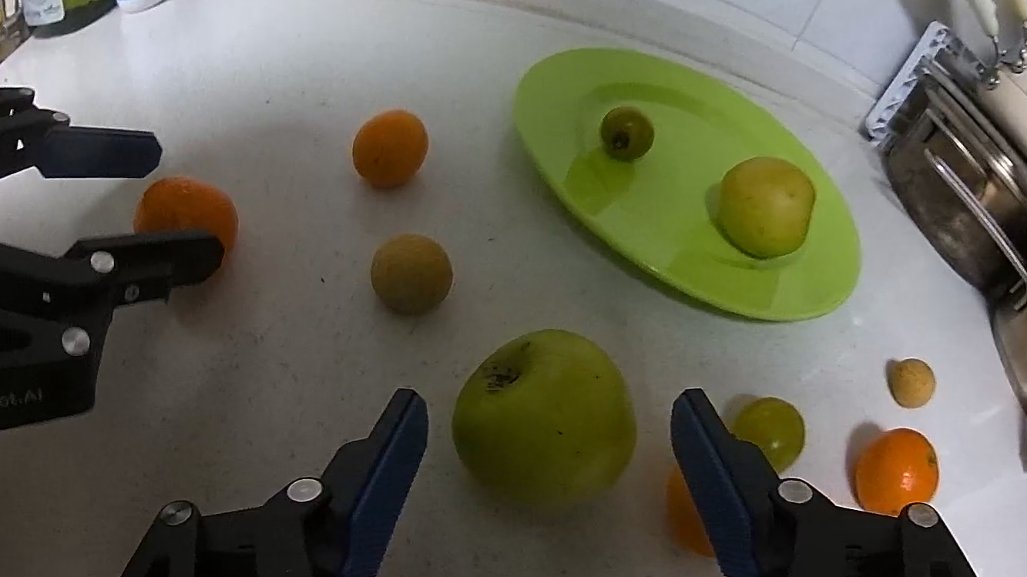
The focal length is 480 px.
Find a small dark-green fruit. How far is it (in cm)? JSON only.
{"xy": [625, 132], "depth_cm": 23.2}
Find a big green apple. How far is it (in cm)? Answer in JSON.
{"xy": [545, 417], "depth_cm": 10.9}
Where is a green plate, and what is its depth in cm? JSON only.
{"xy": [813, 286], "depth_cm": 21.3}
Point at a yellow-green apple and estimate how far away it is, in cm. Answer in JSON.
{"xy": [766, 206], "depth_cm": 20.1}
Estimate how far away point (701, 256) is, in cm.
20.9
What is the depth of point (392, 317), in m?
0.161
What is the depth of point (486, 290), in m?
0.179
